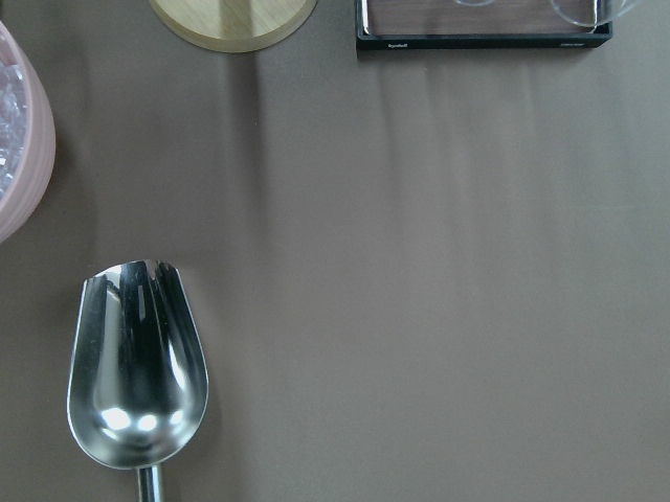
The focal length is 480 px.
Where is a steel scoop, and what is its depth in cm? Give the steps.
Position in the image: (138, 371)
Edges: (128, 468), (154, 261)
Span in pixels = √((154 − 128)² + (468 − 261)²) = 209 px
Real span ≈ 14.6 cm
Depth = focal length × real span ÷ span in pixels = 480 × 14.6 ÷ 209 = 33.5 cm
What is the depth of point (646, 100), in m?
0.41
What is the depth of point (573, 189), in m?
0.40
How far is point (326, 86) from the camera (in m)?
0.40
